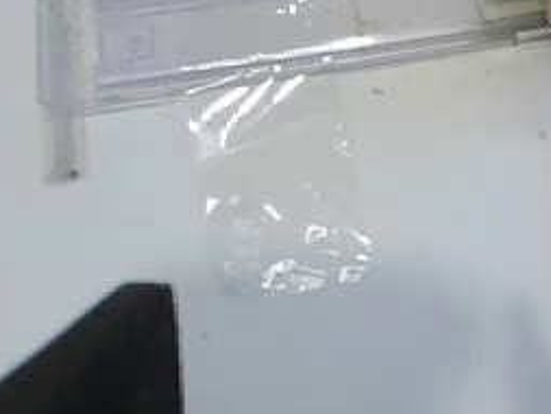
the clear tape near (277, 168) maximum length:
2.6 inches.
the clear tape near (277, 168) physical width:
1.7 inches.
